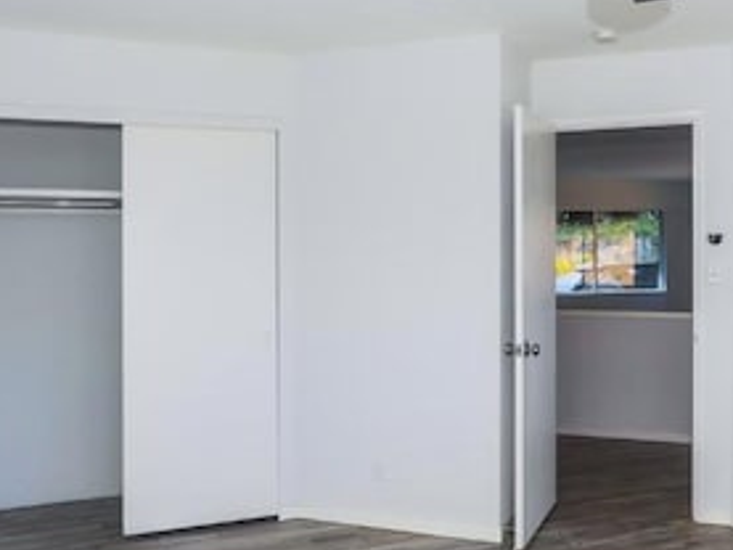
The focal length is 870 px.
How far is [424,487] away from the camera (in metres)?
4.36

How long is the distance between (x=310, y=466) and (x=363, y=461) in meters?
0.31

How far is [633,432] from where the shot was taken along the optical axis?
20.9 feet

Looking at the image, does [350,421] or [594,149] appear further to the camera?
[594,149]

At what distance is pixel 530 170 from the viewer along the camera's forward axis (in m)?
4.04

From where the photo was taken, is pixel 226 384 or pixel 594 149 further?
pixel 594 149

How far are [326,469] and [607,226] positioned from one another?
4.85 meters

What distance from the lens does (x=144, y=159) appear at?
4.39 m

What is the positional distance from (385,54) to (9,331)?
99.0 inches

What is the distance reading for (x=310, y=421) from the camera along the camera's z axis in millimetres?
4614

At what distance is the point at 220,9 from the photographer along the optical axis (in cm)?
370

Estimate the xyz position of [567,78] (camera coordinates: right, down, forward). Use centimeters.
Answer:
(109, -106, 463)

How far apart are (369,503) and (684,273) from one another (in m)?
5.27

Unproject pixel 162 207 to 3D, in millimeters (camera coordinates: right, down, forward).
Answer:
(-1006, -340, 4416)

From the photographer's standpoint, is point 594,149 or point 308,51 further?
point 594,149

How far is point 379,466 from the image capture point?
4.47 m

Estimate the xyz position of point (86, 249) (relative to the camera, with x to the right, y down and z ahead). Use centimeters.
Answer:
(-155, -14, 496)

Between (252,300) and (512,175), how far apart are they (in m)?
1.48

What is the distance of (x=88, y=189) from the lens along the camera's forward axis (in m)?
4.94

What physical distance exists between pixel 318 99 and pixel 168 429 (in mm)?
1846

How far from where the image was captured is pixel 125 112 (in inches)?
169
